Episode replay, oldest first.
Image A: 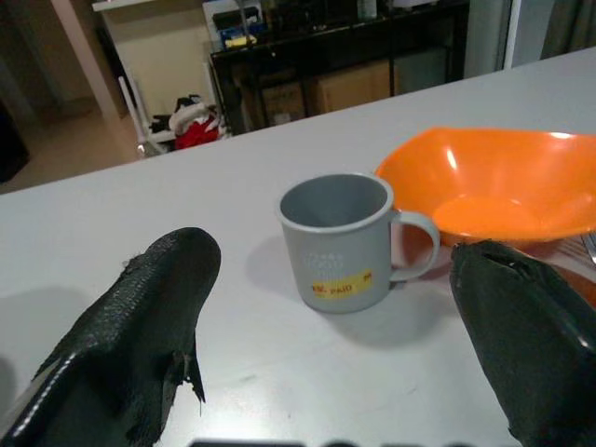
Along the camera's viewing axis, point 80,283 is 37.4 centimetres out.
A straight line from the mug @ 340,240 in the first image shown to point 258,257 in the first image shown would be 13.3 centimetres long.
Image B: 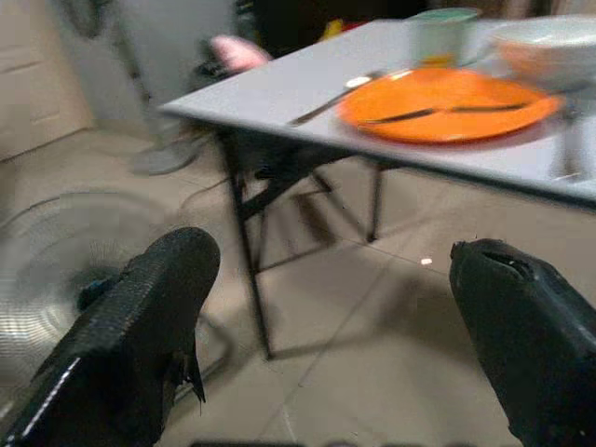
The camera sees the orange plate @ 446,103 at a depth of 45.7 centimetres.
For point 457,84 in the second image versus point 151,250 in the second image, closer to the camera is point 151,250 in the second image.
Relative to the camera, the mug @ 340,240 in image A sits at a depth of 23.9 centimetres.
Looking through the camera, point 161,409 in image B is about 7.2 centimetres away.
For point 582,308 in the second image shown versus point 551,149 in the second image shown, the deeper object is point 551,149 in the second image shown.
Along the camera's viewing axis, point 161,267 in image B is 7.0 centimetres out.
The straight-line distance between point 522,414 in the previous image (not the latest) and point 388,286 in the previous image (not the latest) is 21.6 centimetres.
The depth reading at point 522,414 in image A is 7.5 centimetres.
